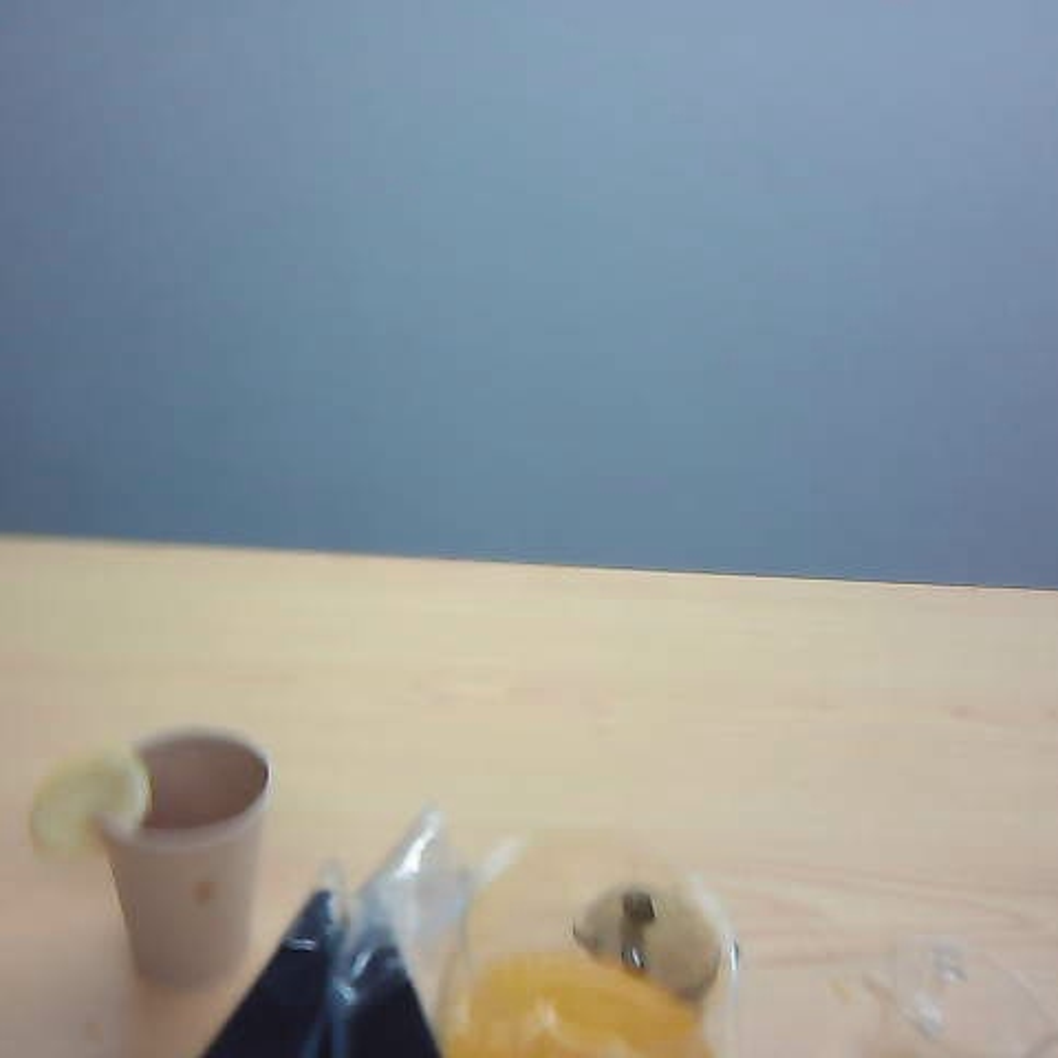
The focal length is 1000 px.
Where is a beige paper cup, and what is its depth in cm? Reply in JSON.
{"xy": [190, 849], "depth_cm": 40.5}
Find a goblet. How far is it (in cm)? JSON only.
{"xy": [587, 979], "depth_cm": 27.9}
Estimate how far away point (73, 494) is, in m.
1.624
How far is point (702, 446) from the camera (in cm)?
157.9
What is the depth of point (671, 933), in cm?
43.6
